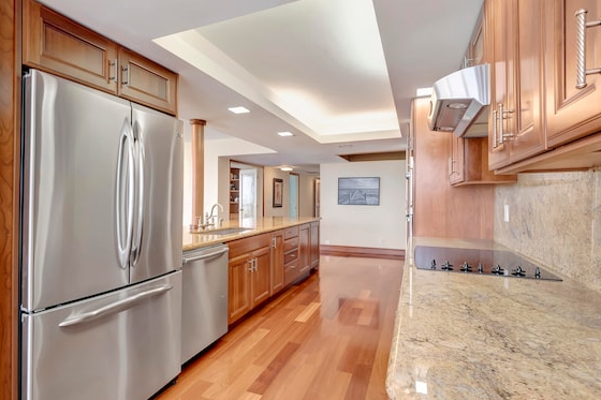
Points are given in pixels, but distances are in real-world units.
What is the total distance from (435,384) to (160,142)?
185cm

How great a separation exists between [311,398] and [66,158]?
1.88 m

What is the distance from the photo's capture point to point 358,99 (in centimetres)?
401

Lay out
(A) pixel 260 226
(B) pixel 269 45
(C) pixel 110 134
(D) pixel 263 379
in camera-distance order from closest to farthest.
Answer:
(C) pixel 110 134 → (D) pixel 263 379 → (B) pixel 269 45 → (A) pixel 260 226

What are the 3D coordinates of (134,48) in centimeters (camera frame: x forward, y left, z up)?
(189, 97, 88)

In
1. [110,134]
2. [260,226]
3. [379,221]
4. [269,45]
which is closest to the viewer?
[110,134]

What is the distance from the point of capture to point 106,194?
159 centimetres

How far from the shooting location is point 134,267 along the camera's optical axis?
1749 millimetres

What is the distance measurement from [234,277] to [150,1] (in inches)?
85.2

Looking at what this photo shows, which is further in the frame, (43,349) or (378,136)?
(378,136)

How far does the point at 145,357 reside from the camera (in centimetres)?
182

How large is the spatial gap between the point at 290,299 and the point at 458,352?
3.30 meters

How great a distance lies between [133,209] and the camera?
173 cm

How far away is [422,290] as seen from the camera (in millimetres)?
1323

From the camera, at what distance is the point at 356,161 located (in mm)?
7603

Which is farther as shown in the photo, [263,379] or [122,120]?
[263,379]

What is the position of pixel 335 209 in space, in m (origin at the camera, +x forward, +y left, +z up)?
(7.66, -0.80, -0.23)

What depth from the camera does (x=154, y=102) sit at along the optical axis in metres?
2.02

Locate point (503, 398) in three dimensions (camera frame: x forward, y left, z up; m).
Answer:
(0.58, -0.36, -0.35)

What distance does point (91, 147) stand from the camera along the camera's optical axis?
4.99 ft

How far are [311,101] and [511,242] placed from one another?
269 cm

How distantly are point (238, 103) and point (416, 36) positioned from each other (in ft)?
5.55

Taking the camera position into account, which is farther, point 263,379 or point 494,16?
point 263,379
